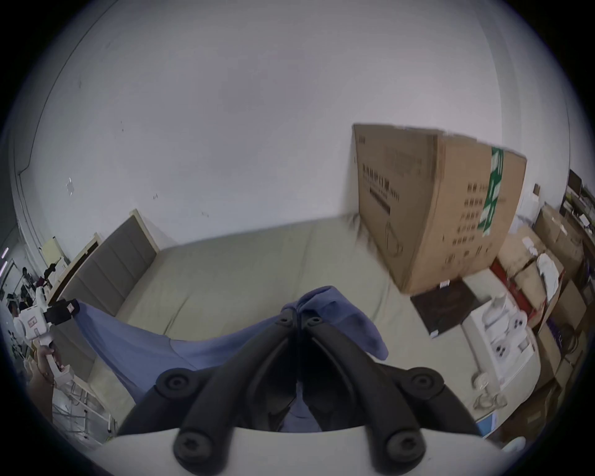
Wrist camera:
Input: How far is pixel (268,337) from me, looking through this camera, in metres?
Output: 0.076 metres
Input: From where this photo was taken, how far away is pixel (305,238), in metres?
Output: 0.879 metres
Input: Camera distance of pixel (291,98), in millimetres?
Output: 658 millimetres
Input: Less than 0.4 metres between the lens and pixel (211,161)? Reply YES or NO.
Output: NO
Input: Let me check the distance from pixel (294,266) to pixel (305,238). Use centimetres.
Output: 19.7 centimetres
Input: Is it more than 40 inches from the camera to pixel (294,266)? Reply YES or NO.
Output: NO
